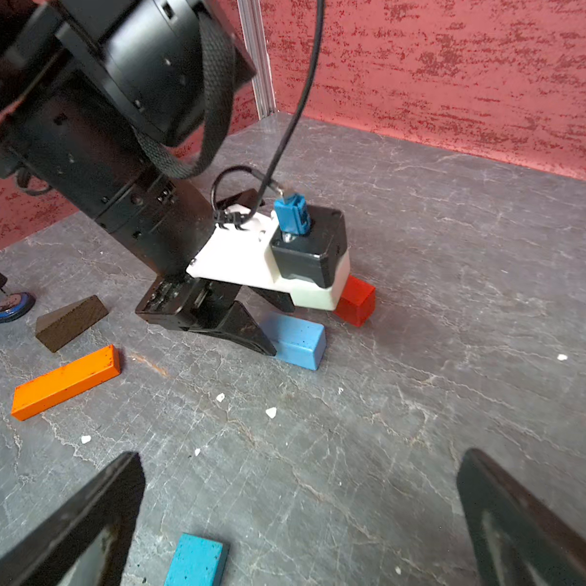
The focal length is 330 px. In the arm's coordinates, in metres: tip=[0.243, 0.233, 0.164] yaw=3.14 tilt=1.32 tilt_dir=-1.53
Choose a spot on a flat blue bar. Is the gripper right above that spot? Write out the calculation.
Flat blue bar: at (195, 560)
Where the gripper would land: (336, 585)
Error right in the image: about -0.083 m
Error up in the image: about 0.009 m
Image right, in the arm's axes = (cos(yaw), sin(yaw)) = (cos(3.14), sin(3.14)) = (-1.000, 0.002)
Image up, in the arm's axes = (-sin(yaw), cos(yaw)) = (-0.002, -1.000)
Move = error right * image right + error up * image up = -0.083 * (-1.000, 0.002) + 0.009 * (-0.002, -1.000) = (0.083, -0.009) m
New position = tip + move = (0.243, 0.233) + (0.083, -0.009) = (0.326, 0.224) m
Distance to move = sqrt(0.083^2 + (-0.009)^2) = 0.083 m
Lined up (within 0.02 m)? 0.083 >= 0.02, so no
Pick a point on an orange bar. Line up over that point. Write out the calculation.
Orange bar: at (65, 381)
Where the gripper would land: (336, 585)
Error right in the image: about -0.237 m
Error up in the image: about 0.136 m
Image right, in the arm's axes = (cos(yaw), sin(yaw)) = (cos(3.14), sin(3.14)) = (-1.000, 0.002)
Image up, in the arm's axes = (-sin(yaw), cos(yaw)) = (-0.002, -1.000)
Move = error right * image right + error up * image up = -0.237 * (-1.000, 0.002) + 0.136 * (-0.002, -1.000) = (0.237, -0.136) m
New position = tip + move = (0.243, 0.233) + (0.237, -0.136) = (0.480, 0.097) m
Distance to move = sqrt(0.237^2 + (-0.136)^2) = 0.273 m
Lined up before moving (within 0.02 m)? 0.273 >= 0.02, so no
